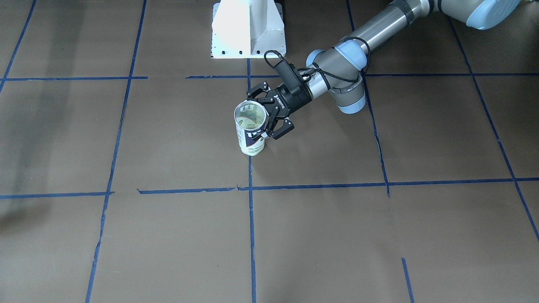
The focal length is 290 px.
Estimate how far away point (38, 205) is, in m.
0.783
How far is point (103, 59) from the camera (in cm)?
99.8
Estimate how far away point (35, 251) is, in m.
0.743
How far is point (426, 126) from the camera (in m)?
0.948
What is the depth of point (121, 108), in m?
0.922
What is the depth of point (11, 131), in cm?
87.3
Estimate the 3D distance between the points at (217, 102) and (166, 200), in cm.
34.8
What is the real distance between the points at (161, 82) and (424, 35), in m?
0.988
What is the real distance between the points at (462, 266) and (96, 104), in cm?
116.6
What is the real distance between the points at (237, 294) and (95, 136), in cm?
62.3
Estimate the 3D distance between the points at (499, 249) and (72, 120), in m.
1.287
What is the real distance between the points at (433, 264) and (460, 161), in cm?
33.6
